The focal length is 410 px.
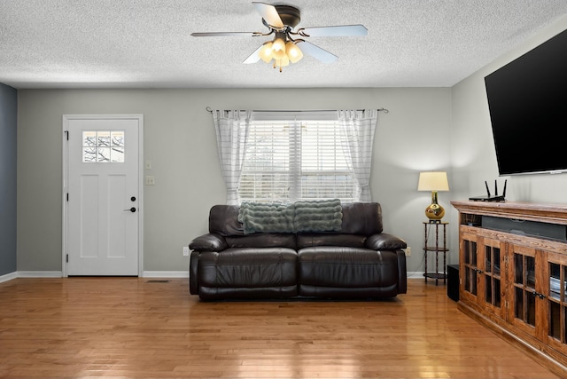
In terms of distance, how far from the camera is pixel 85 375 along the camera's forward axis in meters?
2.43

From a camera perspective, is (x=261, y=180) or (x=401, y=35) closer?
(x=401, y=35)

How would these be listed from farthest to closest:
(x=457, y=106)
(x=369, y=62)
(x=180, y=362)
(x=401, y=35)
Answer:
(x=457, y=106) → (x=369, y=62) → (x=401, y=35) → (x=180, y=362)

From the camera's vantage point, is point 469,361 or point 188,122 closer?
point 469,361

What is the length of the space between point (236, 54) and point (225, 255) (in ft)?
6.38

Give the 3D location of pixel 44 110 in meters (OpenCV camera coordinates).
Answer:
(-3.05, -1.01, 5.26)

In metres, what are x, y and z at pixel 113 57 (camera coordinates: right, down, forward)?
(-1.66, -1.29, 4.02)

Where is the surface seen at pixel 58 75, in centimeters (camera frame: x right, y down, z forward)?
(-254, -128, 466)

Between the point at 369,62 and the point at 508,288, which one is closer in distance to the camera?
the point at 508,288

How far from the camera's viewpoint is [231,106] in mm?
5246

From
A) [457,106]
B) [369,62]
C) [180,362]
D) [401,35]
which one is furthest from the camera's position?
[457,106]

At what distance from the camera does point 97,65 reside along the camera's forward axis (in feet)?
14.0

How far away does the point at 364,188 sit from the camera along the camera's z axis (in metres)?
5.13

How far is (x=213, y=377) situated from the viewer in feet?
7.86

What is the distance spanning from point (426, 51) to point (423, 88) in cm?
141

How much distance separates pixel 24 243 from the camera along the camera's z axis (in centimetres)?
524

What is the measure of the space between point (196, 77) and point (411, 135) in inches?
108

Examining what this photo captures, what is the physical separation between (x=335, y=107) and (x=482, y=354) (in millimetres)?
3347

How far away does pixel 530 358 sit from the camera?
8.70 feet

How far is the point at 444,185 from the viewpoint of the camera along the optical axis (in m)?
4.73

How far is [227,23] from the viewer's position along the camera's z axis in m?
3.22

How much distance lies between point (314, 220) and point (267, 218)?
530mm

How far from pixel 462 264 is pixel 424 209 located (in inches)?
61.3
